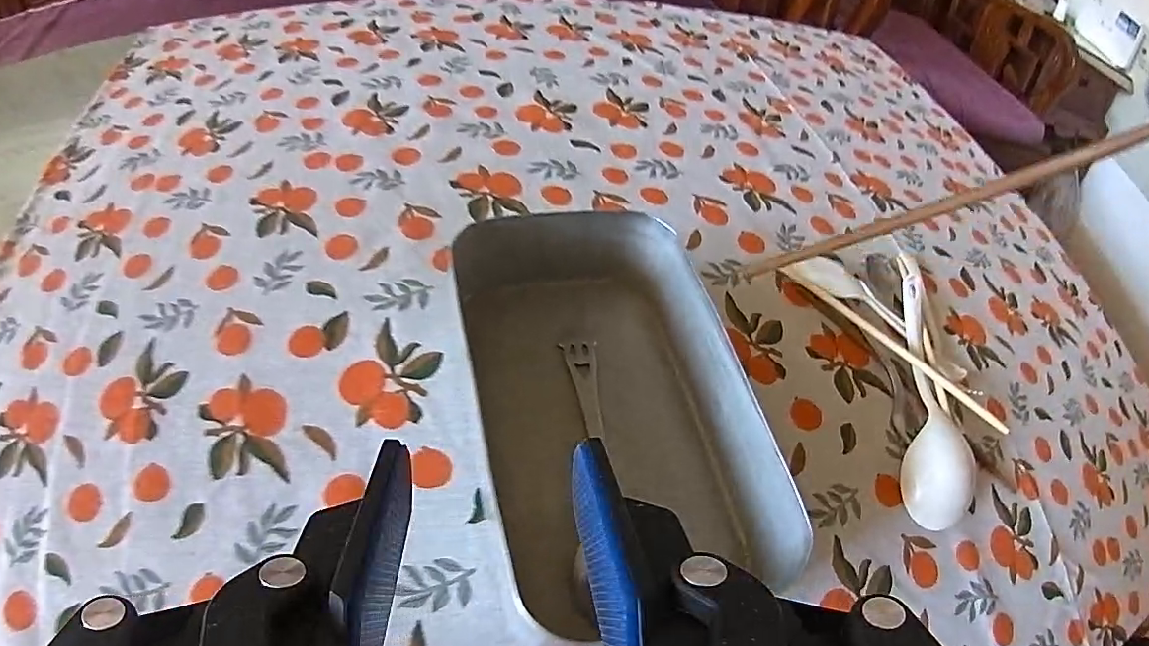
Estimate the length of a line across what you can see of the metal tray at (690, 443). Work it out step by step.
True size ≈ 12.5 cm
Edge pixels: (487, 445), (743, 374)
Size in pixels = √((743 − 487)² + (445 − 374)²) = 266 px
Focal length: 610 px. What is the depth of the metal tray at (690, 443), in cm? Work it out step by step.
Depth = focal length × true size ÷ size in pixels = 610 × 12.5 ÷ 266 = 28.7 cm
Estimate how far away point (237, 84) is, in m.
0.49
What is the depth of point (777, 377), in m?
0.32
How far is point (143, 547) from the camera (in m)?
0.23
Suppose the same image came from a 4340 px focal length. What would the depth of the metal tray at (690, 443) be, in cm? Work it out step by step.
Depth = focal length × true size ÷ size in pixels = 4340 × 12.5 ÷ 266 = 203.9 cm
